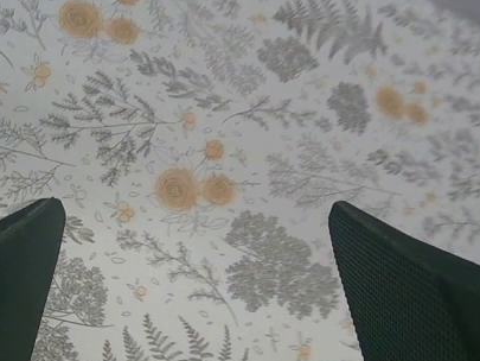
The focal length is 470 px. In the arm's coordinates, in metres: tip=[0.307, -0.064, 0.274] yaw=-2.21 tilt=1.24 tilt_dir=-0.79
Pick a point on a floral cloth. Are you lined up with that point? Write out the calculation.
Floral cloth: pixel (120, 43)
Spot straight below the gripper: (71, 274)
Error right in the image: about 0.026 m
Error up in the image: about 0.212 m
Image right, in the arm's axes = (cos(yaw), sin(yaw)) = (cos(-2.21), sin(-2.21)) = (-0.597, -0.803)
Image up, in the arm's axes = (-sin(yaw), cos(yaw)) = (0.803, -0.597)
Move = error right * image right + error up * image up = 0.026 * (-0.597, -0.803) + 0.212 * (0.803, -0.597) = (0.155, -0.147) m
Target = tip + move = (0.307, -0.064) + (0.155, -0.147) = (0.462, -0.211) m
Length of the move = sqrt(0.155^2 + (-0.147)^2) = 0.214 m
Lined up (within 0.02 m)? 0.214 >= 0.02, so no
